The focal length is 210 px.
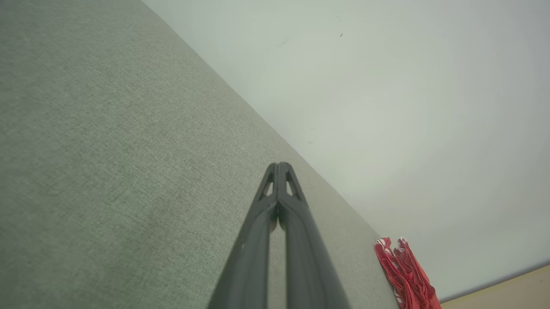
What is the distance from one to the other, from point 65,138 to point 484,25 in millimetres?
840

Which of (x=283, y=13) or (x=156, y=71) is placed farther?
(x=283, y=13)

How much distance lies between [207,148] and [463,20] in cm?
69.8

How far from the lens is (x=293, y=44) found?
0.528 metres

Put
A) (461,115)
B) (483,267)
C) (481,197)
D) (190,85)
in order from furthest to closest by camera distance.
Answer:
(483,267) → (481,197) → (461,115) → (190,85)

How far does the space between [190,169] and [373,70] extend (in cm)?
55.5

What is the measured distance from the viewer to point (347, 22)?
503 millimetres

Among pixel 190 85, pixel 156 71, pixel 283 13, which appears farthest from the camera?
pixel 283 13

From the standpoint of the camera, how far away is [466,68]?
1.772 feet

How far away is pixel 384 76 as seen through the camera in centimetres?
56.0

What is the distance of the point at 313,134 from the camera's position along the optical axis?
2.119 ft

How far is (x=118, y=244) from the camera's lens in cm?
13.7

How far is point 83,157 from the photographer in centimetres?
14.7

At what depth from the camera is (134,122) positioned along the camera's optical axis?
7.65 inches

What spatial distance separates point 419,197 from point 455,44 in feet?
1.643

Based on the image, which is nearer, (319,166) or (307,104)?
(307,104)

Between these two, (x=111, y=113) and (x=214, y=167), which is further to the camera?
(x=214, y=167)

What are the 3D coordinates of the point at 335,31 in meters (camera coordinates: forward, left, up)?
(0.512, -0.154, 0.335)

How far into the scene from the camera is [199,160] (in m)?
0.233

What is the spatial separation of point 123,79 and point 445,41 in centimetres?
71.3

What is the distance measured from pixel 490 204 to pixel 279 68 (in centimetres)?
94.4

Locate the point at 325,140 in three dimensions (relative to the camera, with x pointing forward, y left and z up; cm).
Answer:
(65.5, -16.0, 7.2)

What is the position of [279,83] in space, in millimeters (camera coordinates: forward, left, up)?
(575, -14, 223)
